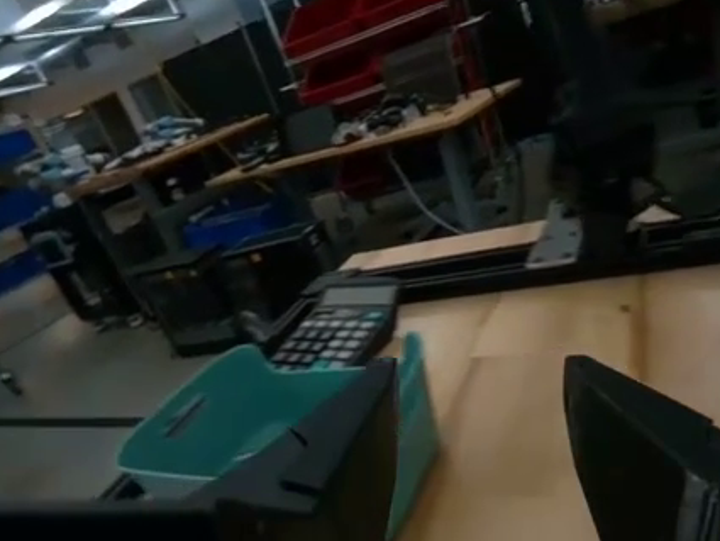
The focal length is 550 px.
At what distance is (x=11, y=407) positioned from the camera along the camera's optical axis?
3374mm

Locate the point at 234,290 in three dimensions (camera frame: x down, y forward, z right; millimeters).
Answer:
(104, 2826, -616)

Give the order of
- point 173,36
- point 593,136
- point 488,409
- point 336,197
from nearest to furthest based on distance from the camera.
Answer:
point 488,409 → point 593,136 → point 336,197 → point 173,36

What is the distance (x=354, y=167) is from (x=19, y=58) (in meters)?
3.42

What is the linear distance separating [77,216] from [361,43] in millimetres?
2075

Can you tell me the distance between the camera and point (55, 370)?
369.5 cm

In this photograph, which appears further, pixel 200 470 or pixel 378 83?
pixel 378 83

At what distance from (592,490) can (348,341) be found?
0.46 m

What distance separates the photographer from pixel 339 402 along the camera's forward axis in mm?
83

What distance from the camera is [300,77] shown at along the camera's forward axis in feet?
12.02

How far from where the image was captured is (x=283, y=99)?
4111mm

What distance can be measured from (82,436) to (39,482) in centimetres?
27.9

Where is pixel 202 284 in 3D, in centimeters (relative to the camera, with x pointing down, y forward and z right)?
(7.1, 286.7, -78.2)

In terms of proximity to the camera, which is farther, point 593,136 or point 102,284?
point 102,284

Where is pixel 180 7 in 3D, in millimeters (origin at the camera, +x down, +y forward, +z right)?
(-2183, 4806, -1475)

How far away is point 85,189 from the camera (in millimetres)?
3492

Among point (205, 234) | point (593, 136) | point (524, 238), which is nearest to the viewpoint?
point (593, 136)

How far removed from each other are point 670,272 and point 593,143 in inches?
5.54

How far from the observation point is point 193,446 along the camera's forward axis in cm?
43.5

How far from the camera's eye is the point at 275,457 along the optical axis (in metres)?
0.07

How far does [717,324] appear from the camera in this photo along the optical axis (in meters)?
0.38

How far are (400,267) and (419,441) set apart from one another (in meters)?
0.35

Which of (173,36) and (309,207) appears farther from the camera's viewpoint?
(173,36)
